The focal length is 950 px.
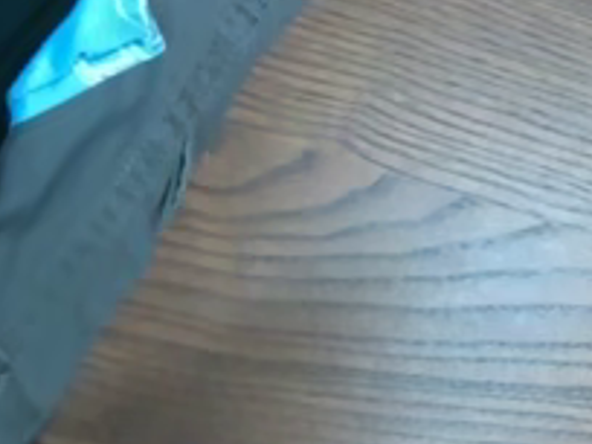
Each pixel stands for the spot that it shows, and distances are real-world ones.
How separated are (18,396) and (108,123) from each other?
0.283 ft

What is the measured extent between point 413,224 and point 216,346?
85mm

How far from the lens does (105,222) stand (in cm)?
30.3

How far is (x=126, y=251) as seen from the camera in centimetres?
30.8

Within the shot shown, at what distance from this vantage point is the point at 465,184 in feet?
1.171

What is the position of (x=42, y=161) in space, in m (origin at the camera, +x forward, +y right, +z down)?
(0.302, -0.073, -0.018)

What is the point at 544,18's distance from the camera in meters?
0.360

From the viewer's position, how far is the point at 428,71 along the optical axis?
0.359 m

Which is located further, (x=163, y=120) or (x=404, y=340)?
(x=404, y=340)

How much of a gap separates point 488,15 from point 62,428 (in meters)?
0.217

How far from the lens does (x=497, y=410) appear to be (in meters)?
0.352

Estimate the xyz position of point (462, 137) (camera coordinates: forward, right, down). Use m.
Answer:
(0.358, 0.064, -0.032)

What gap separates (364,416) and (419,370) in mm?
27

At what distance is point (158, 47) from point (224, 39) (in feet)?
0.078

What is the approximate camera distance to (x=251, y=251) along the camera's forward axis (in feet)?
1.167

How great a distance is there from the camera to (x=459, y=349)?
0.353 meters

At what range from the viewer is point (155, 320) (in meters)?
0.354

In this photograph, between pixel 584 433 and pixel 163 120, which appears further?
pixel 584 433

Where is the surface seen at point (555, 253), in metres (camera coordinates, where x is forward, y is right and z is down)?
(0.355, 0.101, 0.012)

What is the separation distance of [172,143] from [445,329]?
122 millimetres
